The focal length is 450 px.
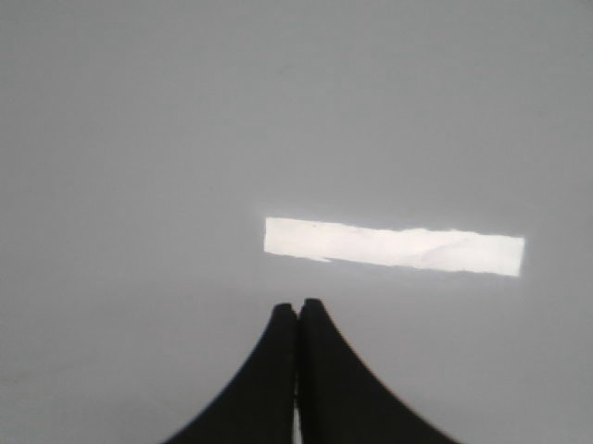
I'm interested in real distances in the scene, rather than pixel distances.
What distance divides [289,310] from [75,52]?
0.311 m

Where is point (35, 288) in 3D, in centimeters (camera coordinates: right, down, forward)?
(-15.1, 4.3, 26.1)

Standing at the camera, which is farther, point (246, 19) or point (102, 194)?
point (246, 19)

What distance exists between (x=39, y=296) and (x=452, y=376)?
0.229 m

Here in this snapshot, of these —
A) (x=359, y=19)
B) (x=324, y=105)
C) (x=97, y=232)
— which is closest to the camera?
(x=97, y=232)

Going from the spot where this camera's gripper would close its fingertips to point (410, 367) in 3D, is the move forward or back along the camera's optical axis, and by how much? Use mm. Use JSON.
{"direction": "forward", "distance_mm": 119}

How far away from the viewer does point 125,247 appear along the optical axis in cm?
27.0

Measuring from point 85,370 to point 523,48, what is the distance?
0.340 m

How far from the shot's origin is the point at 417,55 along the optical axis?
0.317 meters

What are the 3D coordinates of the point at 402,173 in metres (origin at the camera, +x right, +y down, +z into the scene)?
(0.063, -0.024, 0.281)

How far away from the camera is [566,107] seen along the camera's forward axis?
29.7cm

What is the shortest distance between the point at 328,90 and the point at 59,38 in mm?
205

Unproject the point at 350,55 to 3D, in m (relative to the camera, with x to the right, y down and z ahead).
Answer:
(0.035, -0.110, 0.320)

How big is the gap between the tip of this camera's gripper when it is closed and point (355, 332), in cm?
13.3

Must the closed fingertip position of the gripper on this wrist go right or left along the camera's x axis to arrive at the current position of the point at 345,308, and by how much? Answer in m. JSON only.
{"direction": "right", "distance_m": 0.024}

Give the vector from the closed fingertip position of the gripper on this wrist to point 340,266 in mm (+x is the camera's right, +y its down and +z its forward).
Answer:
(22, -1, 141)

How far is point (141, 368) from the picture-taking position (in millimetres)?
240

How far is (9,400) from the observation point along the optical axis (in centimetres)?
23.5

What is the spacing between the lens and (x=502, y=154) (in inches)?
11.20

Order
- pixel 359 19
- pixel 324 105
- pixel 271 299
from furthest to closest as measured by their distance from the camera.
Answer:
pixel 359 19 → pixel 324 105 → pixel 271 299

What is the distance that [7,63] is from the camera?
13.08 inches

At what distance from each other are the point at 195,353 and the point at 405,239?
13.3 centimetres

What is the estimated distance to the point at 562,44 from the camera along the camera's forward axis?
0.313 metres

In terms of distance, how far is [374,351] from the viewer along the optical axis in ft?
0.784

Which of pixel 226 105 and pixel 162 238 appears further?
pixel 226 105

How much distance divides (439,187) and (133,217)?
7.37 inches
